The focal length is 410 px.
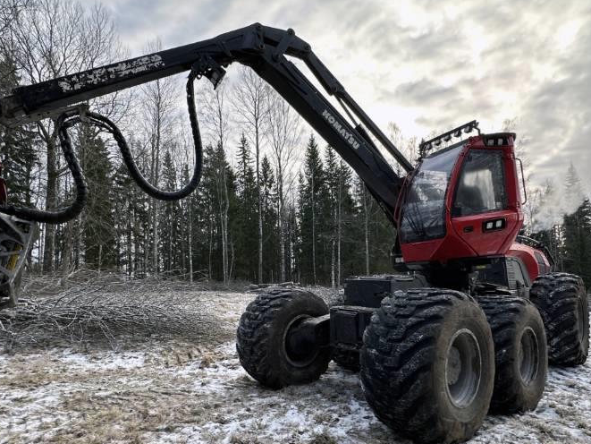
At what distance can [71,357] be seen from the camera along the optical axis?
18.3 ft

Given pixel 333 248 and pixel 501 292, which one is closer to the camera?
pixel 501 292

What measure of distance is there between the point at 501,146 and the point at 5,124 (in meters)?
5.08

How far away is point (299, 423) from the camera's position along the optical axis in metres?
3.19

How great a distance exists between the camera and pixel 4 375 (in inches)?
181

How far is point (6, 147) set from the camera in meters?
15.5

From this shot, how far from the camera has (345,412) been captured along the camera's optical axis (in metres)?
3.44

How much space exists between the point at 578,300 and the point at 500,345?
259 centimetres

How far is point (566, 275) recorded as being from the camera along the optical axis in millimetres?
5484

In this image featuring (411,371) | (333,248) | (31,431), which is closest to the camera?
(411,371)

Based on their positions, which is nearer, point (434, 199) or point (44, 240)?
point (434, 199)

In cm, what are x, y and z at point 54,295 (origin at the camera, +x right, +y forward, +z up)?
(-446, 757, -139)

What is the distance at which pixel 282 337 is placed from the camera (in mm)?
4005

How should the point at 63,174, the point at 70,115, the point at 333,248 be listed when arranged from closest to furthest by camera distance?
1. the point at 70,115
2. the point at 63,174
3. the point at 333,248

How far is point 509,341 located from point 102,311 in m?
6.28

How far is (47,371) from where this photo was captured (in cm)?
482

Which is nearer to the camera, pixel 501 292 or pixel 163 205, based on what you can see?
pixel 501 292

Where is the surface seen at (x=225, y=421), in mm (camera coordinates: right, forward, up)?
(-573, 3266, -1646)

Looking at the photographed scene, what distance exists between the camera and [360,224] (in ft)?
94.7

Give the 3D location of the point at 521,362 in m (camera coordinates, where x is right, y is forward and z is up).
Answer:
(2.09, 3.66, -1.31)

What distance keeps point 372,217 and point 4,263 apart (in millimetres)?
26784

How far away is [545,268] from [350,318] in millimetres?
4427

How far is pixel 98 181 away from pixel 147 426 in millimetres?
14338
